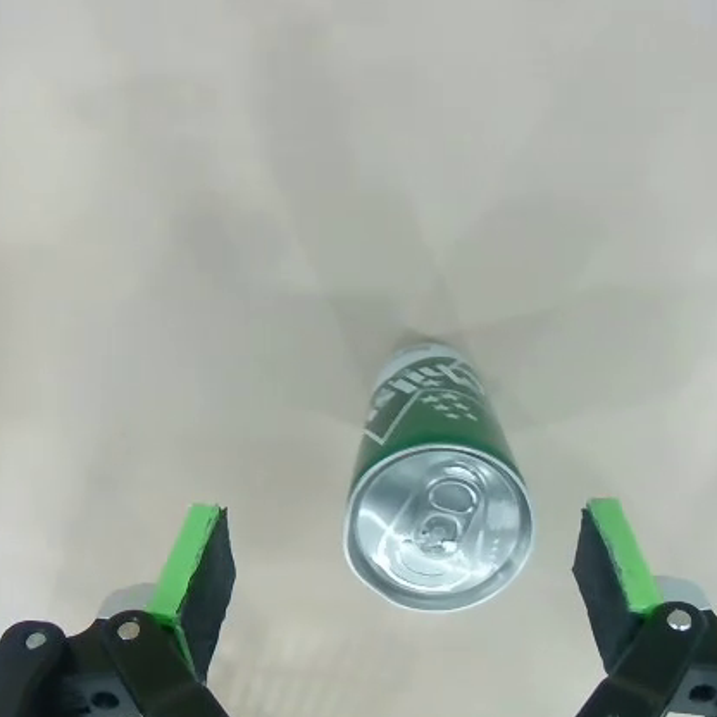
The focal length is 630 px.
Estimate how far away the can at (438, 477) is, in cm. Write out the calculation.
Physical span: about 4.4 cm
Opposite edges: (354, 477), (519, 477)
Apparent span = 519 - 354 = 165 px
Distance = focal length * physical span / apparent span = 630 * 4.4 / 165 = 16.8 cm
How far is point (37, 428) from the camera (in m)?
0.322
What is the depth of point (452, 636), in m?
0.315
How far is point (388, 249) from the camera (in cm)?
27.9
